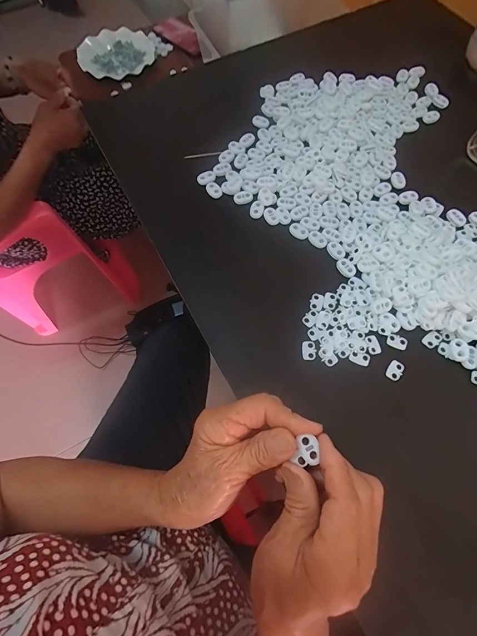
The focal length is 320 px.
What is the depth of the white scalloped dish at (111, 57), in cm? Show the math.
Endpoints: (76, 53), (155, 53)
Physical size ≈ 19.9 cm
Size in pixels = 155 − 76 = 79 px
Depth = focal length × physical size / size in pixels = 320 × 19.9 / 79 = 80.6 cm
